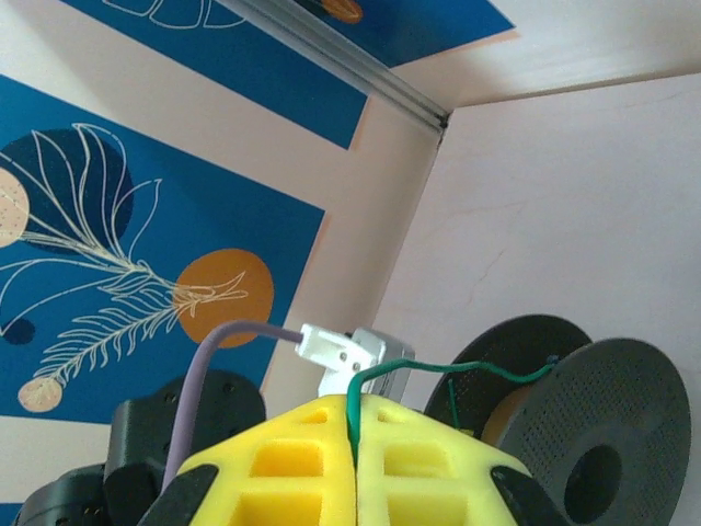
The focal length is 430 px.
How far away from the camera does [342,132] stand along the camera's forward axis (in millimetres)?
715

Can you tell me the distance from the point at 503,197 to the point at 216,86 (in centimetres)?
43.3

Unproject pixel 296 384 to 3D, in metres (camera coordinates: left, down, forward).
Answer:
(0.093, 0.216, 0.770)

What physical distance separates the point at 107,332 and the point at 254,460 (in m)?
0.633

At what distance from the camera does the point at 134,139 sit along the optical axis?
1.883ft

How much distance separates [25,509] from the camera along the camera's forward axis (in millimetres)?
233

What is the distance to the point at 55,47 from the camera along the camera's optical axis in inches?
20.27

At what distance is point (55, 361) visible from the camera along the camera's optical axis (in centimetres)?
58.0

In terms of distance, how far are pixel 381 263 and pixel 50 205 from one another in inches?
20.45

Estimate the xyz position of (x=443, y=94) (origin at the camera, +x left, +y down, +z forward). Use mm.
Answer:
(-158, -281, 717)

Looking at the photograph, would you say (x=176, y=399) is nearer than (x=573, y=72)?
Yes

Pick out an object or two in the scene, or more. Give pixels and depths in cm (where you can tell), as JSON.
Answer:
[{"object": "spool", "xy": [612, 407], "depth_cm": 25.9}, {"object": "green cable", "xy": [469, 366]}]

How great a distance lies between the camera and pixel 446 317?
0.612m

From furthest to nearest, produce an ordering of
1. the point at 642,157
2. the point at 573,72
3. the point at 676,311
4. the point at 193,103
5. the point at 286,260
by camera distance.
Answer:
the point at 286,260
the point at 193,103
the point at 573,72
the point at 642,157
the point at 676,311

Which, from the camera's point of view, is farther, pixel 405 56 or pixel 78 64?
pixel 405 56

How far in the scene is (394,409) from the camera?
8.2cm

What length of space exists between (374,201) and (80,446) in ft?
1.950

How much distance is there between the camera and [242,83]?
62.5 centimetres
